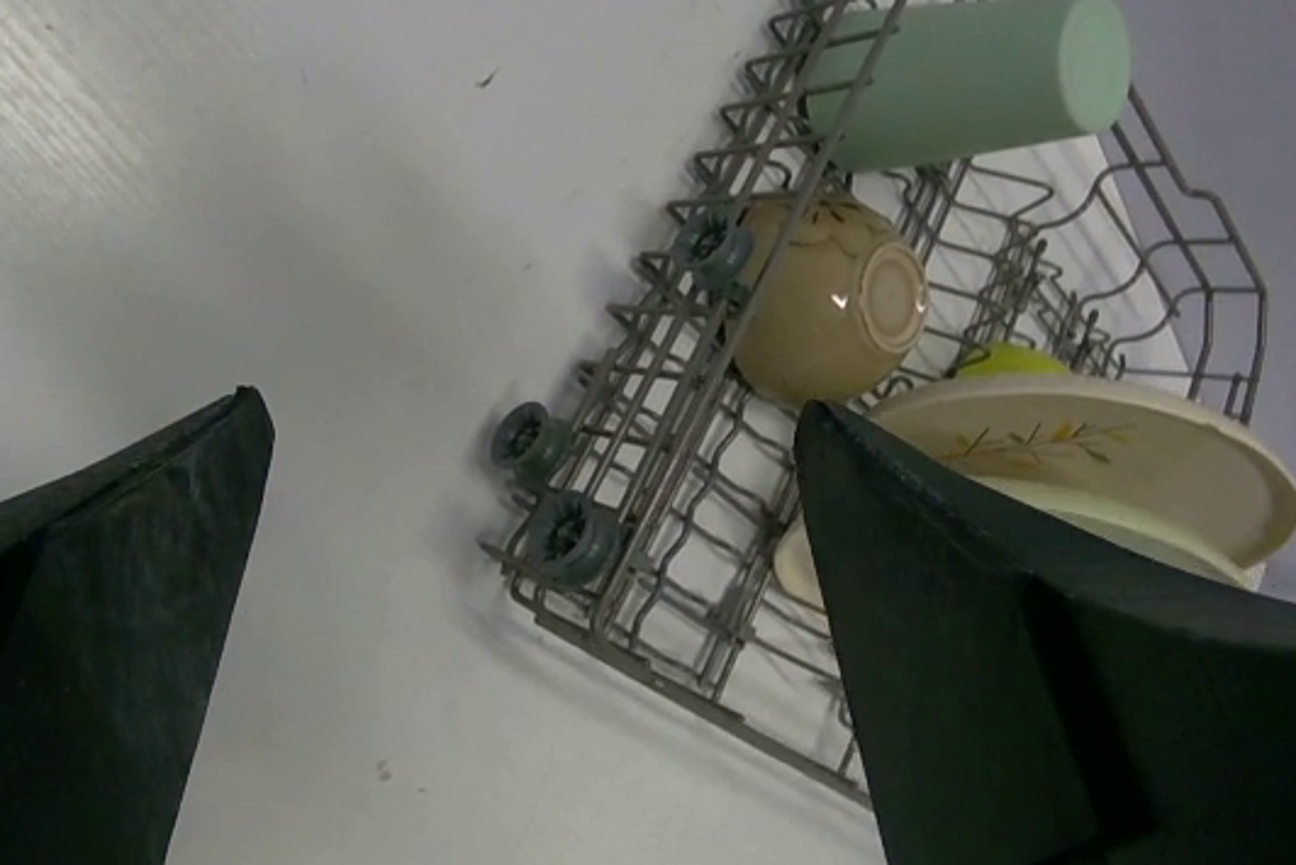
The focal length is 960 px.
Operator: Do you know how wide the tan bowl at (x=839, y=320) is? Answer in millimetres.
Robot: 75 millimetres
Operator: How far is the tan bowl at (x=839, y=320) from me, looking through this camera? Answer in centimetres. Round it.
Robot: 44 centimetres
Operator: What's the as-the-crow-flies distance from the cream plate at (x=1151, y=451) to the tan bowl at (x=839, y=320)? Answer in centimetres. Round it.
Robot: 15 centimetres
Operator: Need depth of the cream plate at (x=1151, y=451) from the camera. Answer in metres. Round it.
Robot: 0.43 metres
